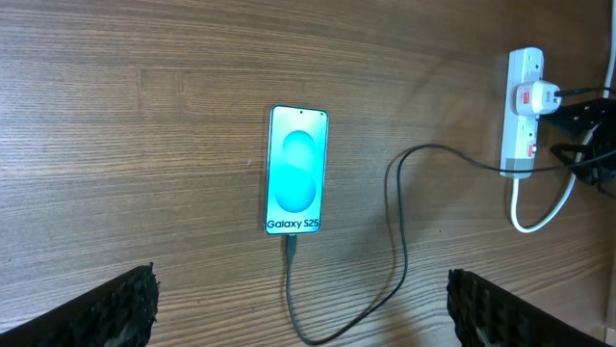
Would 'it's to the right of the phone' be a correct hint for locating the socket in this photo? Yes
Going sideways from the right border of the picture to the socket, would the path cross the phone's horizontal position? No
